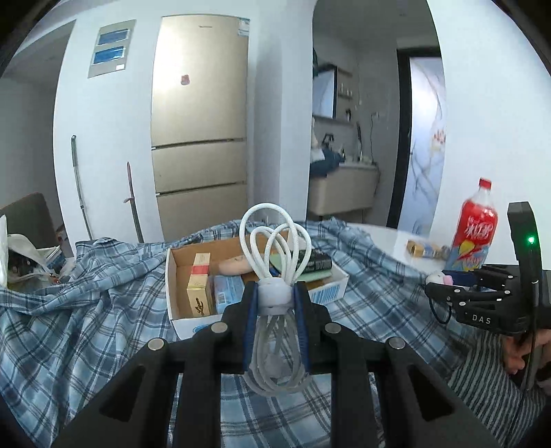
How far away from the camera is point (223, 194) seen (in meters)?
1.149

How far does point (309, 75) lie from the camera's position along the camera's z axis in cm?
115.2

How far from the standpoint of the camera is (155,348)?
6.1 centimetres

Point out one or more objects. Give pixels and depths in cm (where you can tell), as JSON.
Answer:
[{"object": "plush toy", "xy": [436, 276], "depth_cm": 20.1}, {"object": "cardboard box", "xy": [324, 293], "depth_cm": 27.1}, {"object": "coiled white cable", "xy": [276, 241]}]

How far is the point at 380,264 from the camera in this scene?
33.6 cm

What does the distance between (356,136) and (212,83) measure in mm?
1702

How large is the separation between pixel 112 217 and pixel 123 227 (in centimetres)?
12.5

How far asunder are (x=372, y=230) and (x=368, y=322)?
366mm

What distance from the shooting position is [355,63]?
1.665m

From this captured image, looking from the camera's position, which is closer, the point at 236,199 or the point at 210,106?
the point at 210,106

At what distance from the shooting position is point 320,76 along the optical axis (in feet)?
5.677

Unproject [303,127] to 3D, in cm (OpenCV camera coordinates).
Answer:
(18.6, -70.4, 129.1)

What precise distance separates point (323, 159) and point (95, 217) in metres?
1.799

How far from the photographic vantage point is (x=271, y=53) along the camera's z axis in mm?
1126

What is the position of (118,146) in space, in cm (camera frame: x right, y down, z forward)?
(-112.6, -61.6, 112.1)

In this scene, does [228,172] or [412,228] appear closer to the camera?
[228,172]

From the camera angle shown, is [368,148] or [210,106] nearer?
[210,106]

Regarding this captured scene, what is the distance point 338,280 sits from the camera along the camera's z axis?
0.993ft
